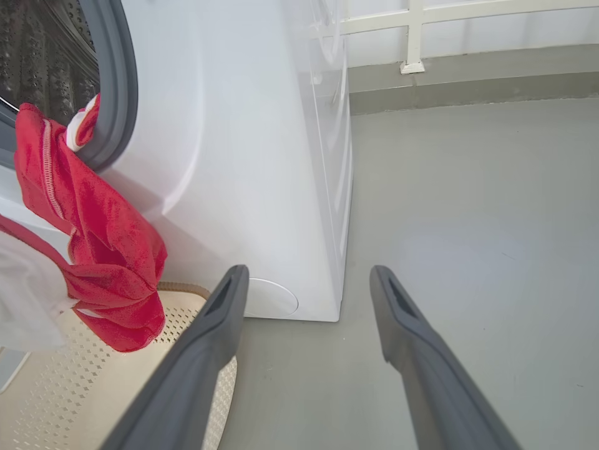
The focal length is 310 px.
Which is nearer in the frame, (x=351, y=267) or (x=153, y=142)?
(x=153, y=142)

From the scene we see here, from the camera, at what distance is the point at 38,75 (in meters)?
0.447

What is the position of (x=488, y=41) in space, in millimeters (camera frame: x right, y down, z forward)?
(509, -495, 804)

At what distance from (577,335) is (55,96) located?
813mm

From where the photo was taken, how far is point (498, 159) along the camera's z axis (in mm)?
615

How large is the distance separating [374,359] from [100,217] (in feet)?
1.172

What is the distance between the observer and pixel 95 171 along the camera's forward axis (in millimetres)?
310

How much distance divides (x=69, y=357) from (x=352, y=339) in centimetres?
39.6

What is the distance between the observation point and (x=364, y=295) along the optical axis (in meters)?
0.460

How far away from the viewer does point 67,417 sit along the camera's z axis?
39.8 cm

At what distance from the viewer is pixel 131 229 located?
290mm

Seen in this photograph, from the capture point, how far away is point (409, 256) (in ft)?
1.627

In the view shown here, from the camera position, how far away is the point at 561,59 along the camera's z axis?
0.737 m

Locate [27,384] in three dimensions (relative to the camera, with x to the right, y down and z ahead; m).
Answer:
(-0.339, 0.199, 0.365)

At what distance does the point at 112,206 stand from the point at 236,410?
285 millimetres

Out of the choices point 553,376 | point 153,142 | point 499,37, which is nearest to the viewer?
point 153,142

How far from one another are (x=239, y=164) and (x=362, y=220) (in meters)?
0.355

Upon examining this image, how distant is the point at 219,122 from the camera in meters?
0.229

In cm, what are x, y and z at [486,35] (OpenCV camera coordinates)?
(49.8, -50.5, 79.3)

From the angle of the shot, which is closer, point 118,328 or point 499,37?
point 118,328

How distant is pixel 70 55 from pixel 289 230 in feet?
1.695

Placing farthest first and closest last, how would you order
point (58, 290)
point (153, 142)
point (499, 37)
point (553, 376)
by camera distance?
point (499, 37)
point (553, 376)
point (153, 142)
point (58, 290)

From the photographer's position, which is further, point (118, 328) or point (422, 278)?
point (422, 278)
